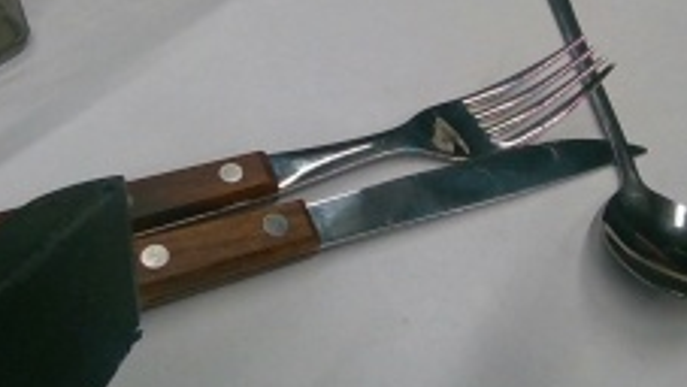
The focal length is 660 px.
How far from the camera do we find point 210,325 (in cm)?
15.3

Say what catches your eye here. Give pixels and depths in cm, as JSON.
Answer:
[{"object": "wood-handled fork", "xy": [346, 149], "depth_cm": 18.1}]

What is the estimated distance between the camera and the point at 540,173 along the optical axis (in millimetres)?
185

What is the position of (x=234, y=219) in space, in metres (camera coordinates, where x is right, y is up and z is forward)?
(-0.026, -0.006, 0.158)

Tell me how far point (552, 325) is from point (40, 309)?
12.6 cm

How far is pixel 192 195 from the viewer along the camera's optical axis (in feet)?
0.53

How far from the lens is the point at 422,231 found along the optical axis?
6.80 inches

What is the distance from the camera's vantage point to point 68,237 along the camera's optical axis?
0.07 metres

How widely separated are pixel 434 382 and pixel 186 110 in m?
0.10

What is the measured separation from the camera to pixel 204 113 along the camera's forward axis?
19.1cm

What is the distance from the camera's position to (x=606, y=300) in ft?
0.54

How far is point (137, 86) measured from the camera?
7.69 inches

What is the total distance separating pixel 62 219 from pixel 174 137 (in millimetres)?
115

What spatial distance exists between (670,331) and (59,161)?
0.16 m

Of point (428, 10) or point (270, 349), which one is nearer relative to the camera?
point (270, 349)

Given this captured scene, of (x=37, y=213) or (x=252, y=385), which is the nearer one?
(x=37, y=213)

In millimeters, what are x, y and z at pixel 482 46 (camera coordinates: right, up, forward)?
(48, 51, 222)

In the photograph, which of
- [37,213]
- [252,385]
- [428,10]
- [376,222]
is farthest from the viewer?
[428,10]
